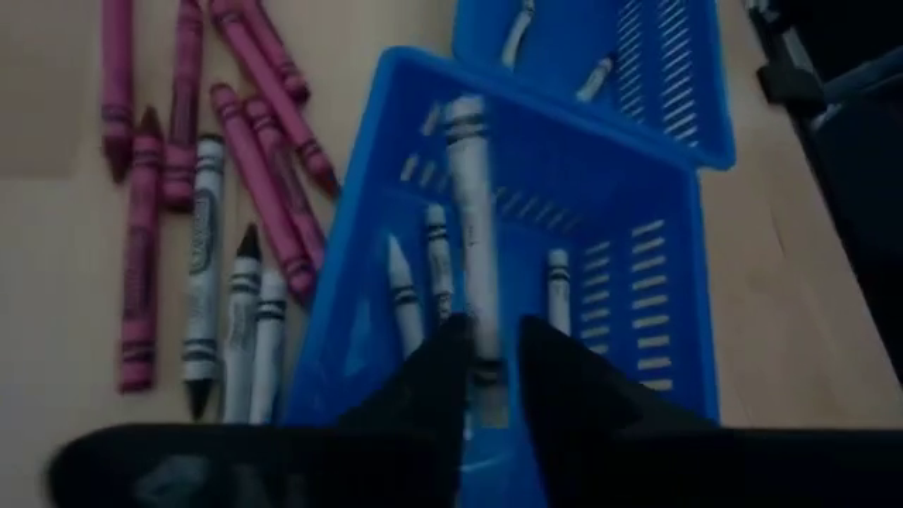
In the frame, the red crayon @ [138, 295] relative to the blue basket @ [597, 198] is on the left.
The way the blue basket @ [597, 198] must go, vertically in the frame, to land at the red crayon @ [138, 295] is down.
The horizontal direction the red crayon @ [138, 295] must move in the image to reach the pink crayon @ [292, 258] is right.
